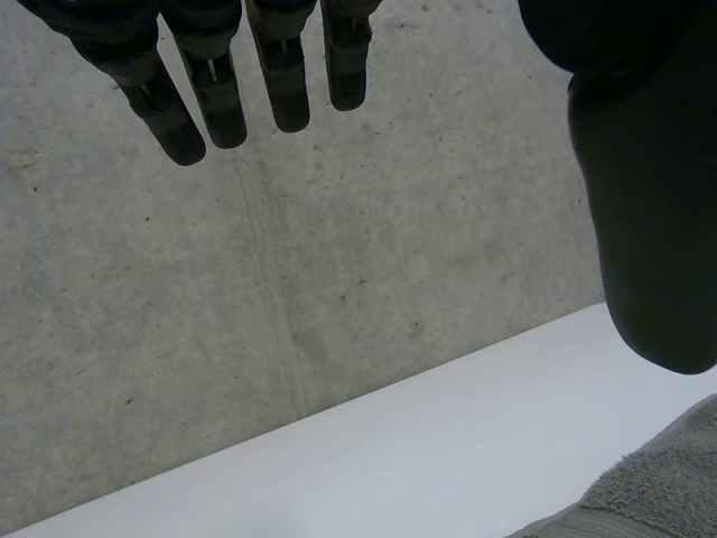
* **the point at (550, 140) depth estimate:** 33.6 in
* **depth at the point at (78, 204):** 20.8 in
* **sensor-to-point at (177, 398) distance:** 22.1 in
